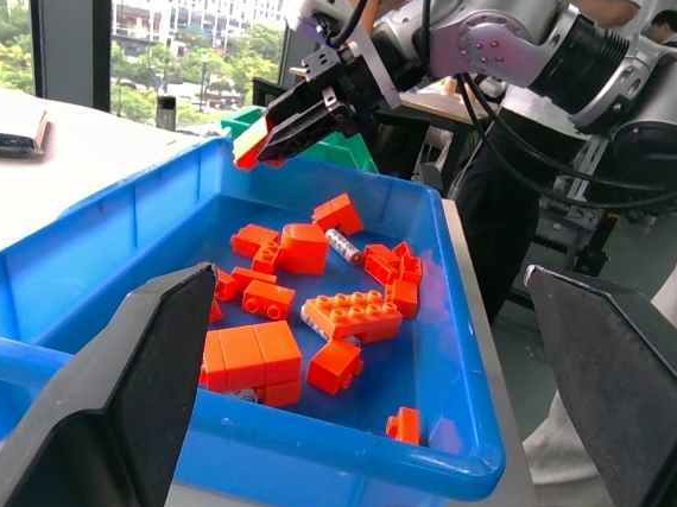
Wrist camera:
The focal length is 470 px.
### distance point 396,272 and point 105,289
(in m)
0.203 meters

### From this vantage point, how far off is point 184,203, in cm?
38.2 centimeters

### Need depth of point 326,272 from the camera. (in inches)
14.5 inches

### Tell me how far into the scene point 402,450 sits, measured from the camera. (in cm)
15.3 centimeters

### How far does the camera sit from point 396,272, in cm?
36.2 centimeters

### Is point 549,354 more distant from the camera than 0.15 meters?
Nope

